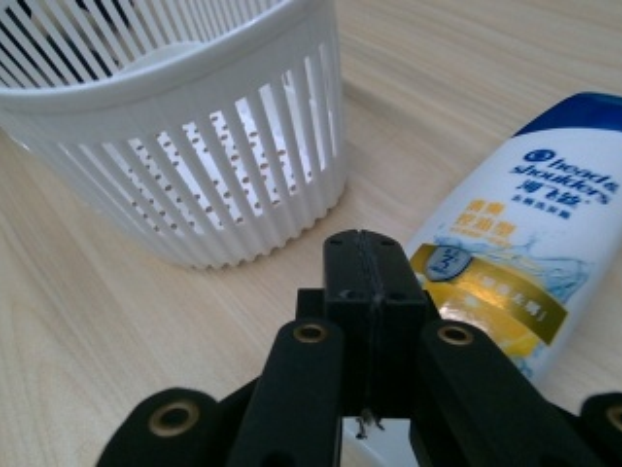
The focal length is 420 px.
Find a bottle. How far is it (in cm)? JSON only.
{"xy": [512, 250], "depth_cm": 13.4}
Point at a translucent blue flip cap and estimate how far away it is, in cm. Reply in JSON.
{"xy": [589, 109], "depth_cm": 16.5}
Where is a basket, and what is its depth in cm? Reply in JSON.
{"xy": [170, 96], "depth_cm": 10.8}
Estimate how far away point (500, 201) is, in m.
0.15
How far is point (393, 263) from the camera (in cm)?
8.8
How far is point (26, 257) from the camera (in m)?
0.21
